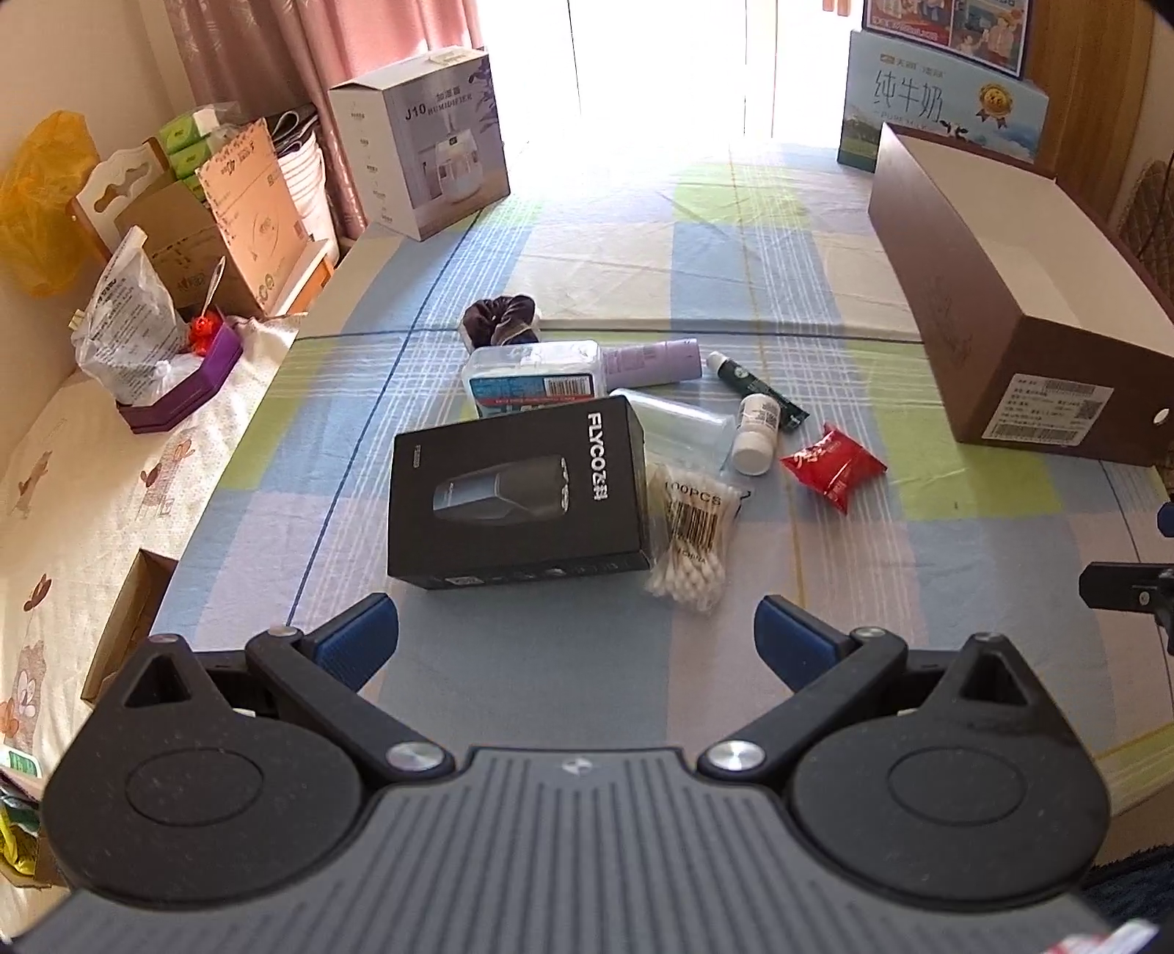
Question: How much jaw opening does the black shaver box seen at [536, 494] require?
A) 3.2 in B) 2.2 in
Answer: A)

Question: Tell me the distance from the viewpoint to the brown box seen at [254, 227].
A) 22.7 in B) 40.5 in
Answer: B)

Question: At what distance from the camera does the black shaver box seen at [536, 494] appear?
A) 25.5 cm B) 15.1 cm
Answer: A)

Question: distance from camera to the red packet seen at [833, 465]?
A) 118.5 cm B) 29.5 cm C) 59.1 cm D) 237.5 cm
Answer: B)

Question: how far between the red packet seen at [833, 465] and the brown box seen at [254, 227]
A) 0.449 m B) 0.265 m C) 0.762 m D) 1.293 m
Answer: D)

